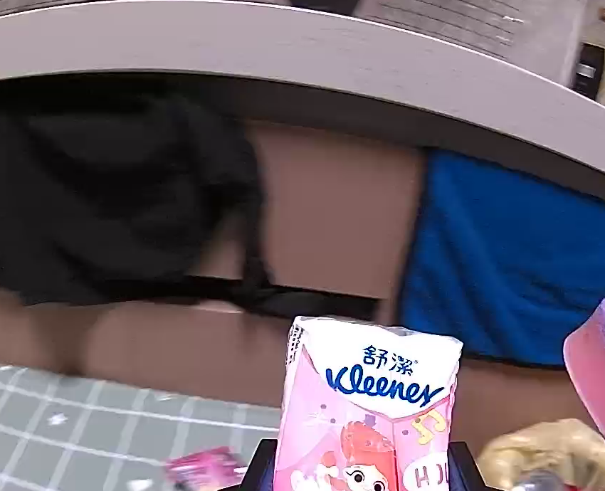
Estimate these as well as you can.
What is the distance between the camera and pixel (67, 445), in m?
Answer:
approximately 0.302 m
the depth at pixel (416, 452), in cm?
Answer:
approximately 9.5 cm
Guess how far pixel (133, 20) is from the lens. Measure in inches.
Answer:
approximately 10.1 in
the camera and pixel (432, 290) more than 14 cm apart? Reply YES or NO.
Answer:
YES
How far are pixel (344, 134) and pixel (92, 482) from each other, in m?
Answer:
approximately 0.322 m
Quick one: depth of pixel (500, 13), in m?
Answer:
approximately 0.762 m
